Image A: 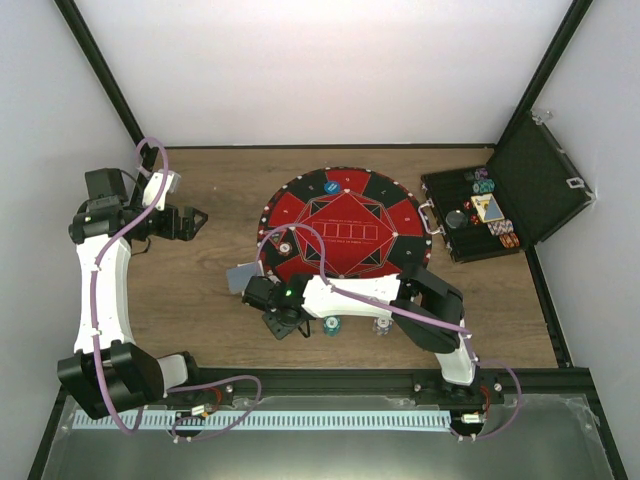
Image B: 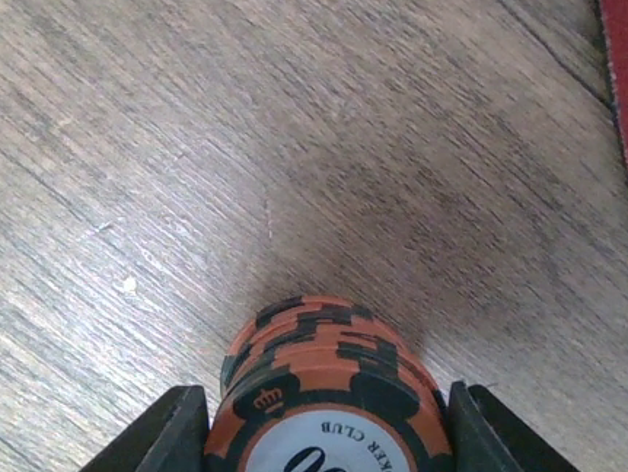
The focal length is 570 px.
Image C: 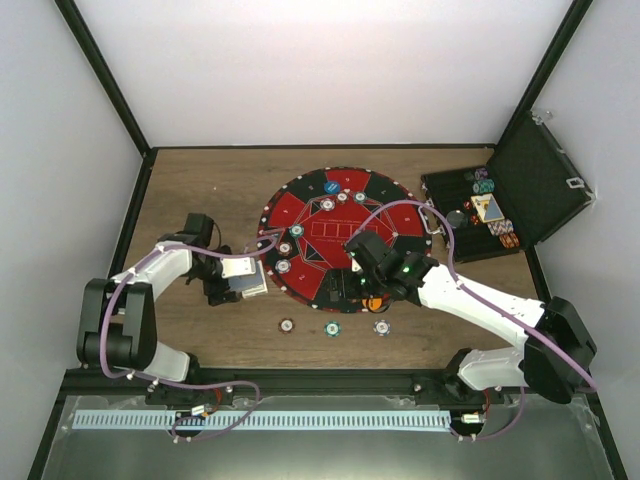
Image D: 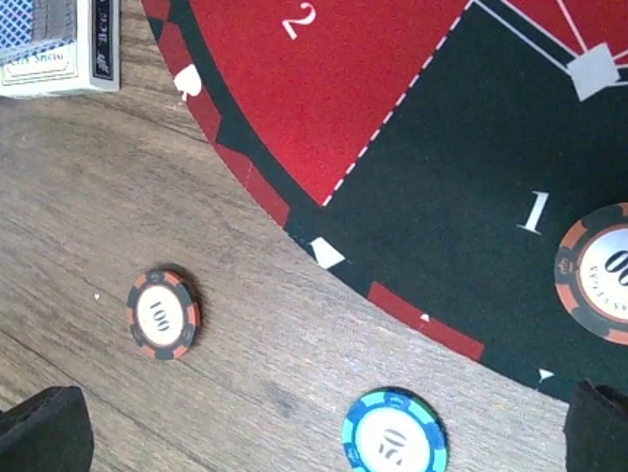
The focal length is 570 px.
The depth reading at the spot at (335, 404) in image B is 8.1 cm.
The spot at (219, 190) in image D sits 23.9 cm from the camera.
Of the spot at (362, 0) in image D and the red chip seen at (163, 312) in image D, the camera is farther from the red chip seen at (163, 312) in image D.
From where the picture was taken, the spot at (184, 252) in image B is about 11.6 cm away.
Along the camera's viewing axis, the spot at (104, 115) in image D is 26.6 cm out.
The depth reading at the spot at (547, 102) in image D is 17.5 cm.
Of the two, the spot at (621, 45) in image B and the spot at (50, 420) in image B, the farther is the spot at (50, 420) in image B.
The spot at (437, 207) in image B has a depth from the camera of 11.2 cm.
